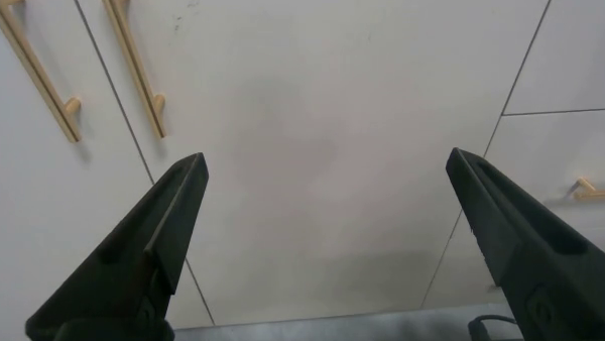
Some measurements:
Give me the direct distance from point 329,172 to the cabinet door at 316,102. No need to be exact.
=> 9cm
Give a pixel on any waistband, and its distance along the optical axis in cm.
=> not in view
